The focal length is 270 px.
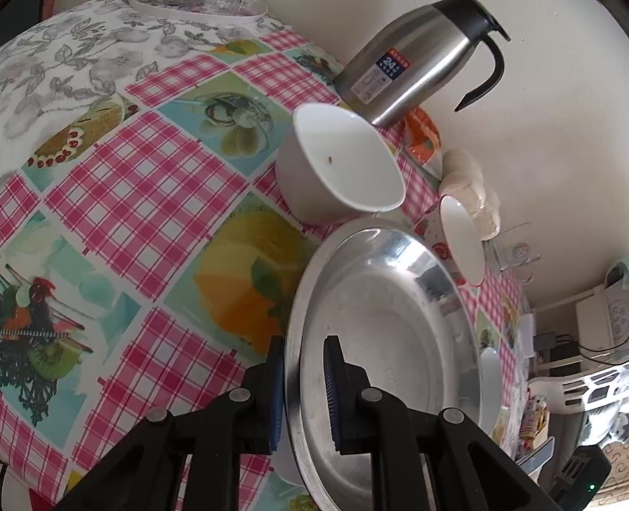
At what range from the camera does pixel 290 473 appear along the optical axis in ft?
0.415

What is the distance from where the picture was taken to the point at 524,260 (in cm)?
42.2

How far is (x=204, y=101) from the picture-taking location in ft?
0.731

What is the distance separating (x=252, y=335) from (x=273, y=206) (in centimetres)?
10.9

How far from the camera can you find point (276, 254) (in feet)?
0.697

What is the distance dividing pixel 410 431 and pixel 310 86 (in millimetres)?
396

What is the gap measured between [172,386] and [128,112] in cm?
22.9

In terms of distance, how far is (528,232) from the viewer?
0.411 metres

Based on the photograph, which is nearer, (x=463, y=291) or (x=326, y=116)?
(x=326, y=116)

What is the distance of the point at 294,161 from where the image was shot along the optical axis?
0.191 m

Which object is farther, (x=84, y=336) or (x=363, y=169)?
(x=363, y=169)

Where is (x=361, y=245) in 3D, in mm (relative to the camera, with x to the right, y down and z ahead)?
(32, -7, 182)

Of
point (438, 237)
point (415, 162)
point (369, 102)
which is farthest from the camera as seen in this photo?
point (415, 162)

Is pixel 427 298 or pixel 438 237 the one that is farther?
pixel 438 237

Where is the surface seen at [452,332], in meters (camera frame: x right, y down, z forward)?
(0.138, 0.074, 0.234)

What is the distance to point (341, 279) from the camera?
7.22 inches

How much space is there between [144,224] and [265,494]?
0.213 m

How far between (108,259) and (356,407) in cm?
16.8

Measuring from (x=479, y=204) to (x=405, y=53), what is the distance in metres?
0.266

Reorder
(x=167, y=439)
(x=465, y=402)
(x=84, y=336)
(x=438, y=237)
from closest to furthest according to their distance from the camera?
(x=167, y=439) < (x=84, y=336) < (x=465, y=402) < (x=438, y=237)

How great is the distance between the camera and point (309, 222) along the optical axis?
0.767 feet

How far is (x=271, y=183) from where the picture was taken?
23.5cm

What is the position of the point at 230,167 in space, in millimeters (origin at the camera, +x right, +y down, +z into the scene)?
(-71, -77, 215)
